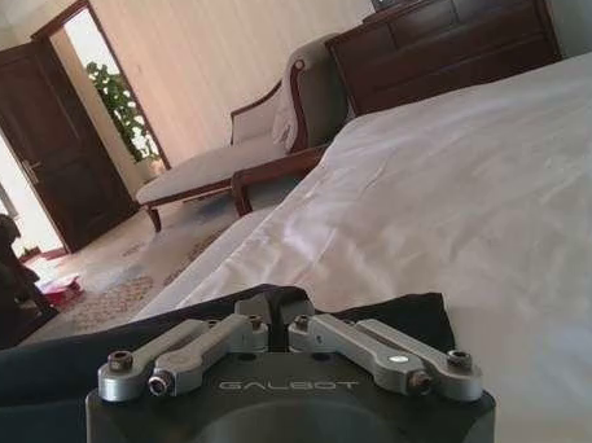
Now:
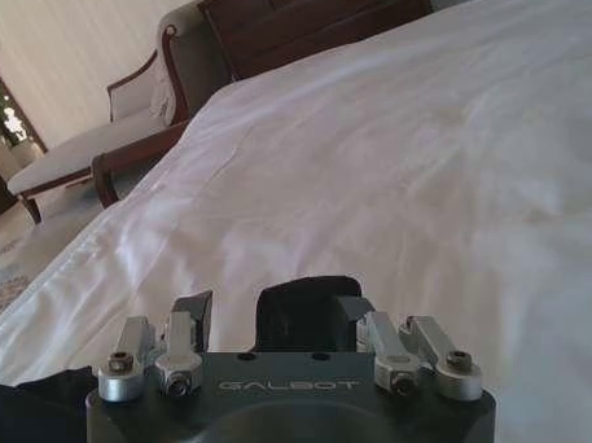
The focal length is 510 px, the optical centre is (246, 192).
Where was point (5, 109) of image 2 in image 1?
[133, 128]
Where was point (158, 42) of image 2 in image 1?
[286, 74]
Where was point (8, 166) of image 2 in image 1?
[133, 179]
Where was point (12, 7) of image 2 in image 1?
[155, 38]
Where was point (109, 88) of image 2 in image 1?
[232, 114]
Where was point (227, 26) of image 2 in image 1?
[351, 62]
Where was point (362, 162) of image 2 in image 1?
[499, 180]
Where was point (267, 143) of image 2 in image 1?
[411, 164]
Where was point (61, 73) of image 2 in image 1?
[191, 98]
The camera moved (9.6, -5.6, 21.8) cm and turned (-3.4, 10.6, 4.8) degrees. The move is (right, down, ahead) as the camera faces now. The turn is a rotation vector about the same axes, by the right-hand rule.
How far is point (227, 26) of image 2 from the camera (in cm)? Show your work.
Match in image 1: (351, 62)
Lens distortion: small
Without the rotation = (351, 62) rotated by (3.4, -10.6, -4.8) degrees = (244, 28)
Parallax in x = 244 − 227 = 17 px
Pixels from centre = 244 − 246 = -2 px
Depth = (focal length × move right − pixels from centre × move ahead) ÷ parallax = (510 × 9.6 − (-2) × 21.8) ÷ 17 = (4896 − (-43.6)) ÷ 17 = 4939.6 ÷ 17 = 290.6 cm
